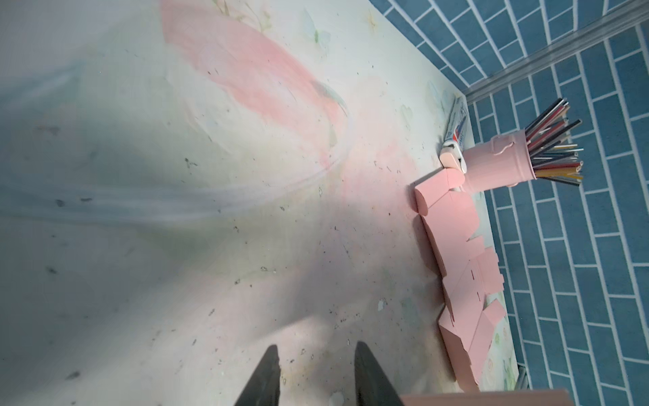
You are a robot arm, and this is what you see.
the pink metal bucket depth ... 425 mm
